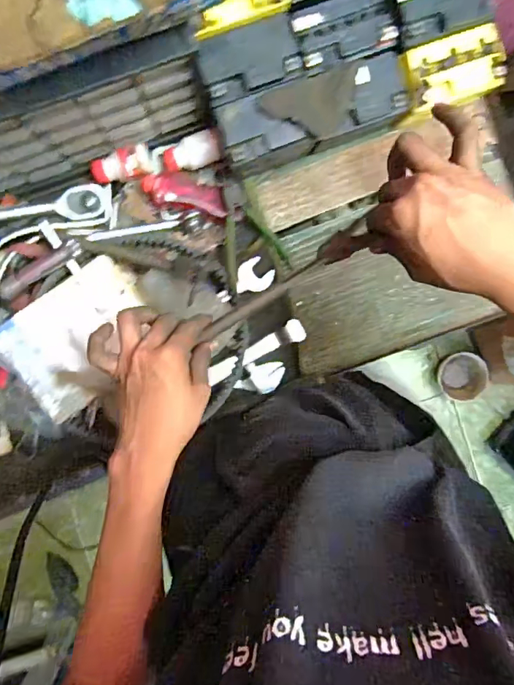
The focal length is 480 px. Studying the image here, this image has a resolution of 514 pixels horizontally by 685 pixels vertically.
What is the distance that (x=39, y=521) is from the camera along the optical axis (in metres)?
1.449

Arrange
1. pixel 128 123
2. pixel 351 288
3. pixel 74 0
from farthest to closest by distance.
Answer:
1. pixel 351 288
2. pixel 128 123
3. pixel 74 0

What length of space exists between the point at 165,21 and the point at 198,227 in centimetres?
24.9

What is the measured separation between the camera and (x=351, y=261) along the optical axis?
0.641 m

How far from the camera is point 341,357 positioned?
66.6cm

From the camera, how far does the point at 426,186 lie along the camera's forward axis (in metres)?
0.341

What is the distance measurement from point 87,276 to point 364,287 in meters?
0.359

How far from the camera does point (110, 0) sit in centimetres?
39.2

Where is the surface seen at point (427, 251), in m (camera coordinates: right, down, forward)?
(0.122, -0.066, 0.342)

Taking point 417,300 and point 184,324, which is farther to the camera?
point 417,300

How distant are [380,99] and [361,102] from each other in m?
0.024

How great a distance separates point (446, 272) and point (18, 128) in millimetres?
411

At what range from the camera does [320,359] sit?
659mm

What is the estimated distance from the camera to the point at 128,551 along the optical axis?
0.400m

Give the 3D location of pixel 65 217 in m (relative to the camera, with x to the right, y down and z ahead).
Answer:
(-0.234, -0.153, 0.567)

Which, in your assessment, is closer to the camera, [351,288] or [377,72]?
[377,72]

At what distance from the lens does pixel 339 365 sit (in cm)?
66.7

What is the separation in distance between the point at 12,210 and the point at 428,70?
52.5 cm

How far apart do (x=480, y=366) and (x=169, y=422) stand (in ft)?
3.937

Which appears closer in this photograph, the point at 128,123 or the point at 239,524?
the point at 239,524

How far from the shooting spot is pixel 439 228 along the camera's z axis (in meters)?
0.334

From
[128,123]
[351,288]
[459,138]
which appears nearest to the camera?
[459,138]

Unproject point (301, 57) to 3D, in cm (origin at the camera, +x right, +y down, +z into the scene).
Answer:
(5.0, -31.8, 51.8)
